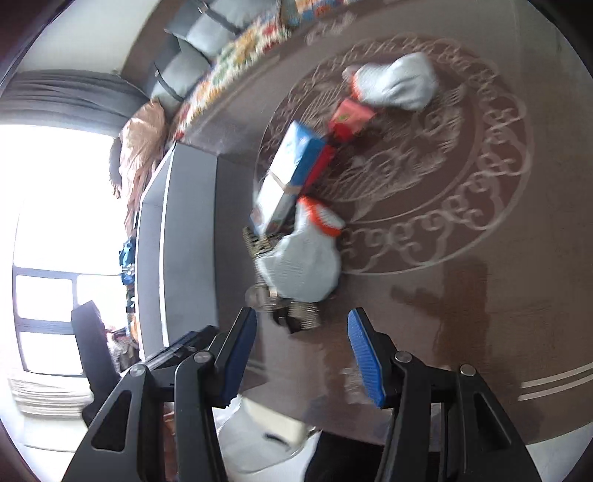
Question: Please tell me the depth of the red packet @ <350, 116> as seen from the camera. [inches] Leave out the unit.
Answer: 8

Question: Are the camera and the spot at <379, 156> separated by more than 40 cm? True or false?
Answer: False.

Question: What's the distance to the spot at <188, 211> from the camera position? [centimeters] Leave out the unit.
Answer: 37

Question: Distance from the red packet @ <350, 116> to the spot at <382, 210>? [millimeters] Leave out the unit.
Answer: 104

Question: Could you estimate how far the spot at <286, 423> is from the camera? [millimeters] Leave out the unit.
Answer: 592

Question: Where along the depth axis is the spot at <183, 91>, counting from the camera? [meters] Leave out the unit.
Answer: 0.97

